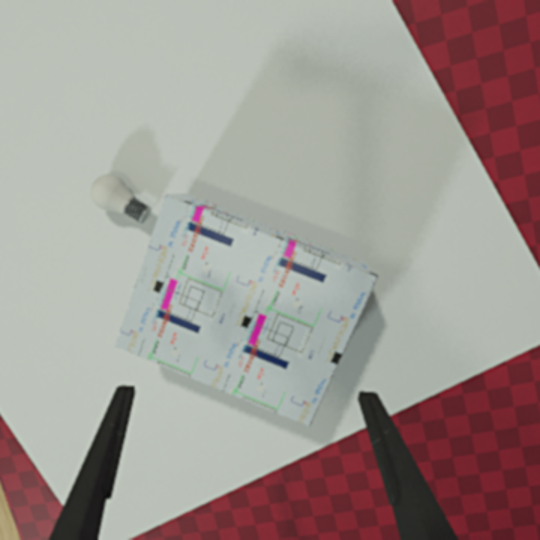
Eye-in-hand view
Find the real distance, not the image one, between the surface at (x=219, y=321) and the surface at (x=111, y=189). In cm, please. about 11.2 centimetres
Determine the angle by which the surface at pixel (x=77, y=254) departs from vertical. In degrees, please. about 90 degrees
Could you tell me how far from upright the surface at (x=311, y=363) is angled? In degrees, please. about 90 degrees
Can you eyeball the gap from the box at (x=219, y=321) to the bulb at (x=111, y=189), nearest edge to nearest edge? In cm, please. about 1.8 centimetres
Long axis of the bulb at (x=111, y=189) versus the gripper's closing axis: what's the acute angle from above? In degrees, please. about 29 degrees
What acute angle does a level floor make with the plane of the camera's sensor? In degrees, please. about 10 degrees
